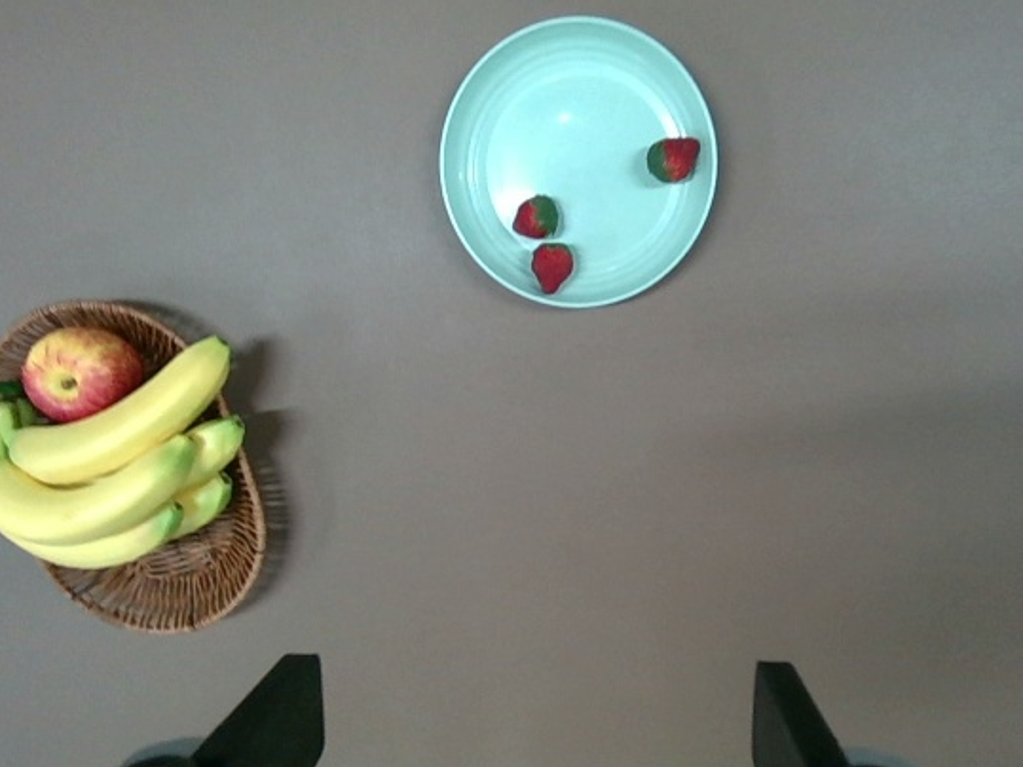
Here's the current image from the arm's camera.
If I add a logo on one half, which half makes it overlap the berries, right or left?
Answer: right
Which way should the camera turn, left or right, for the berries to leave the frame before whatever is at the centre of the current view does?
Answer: left
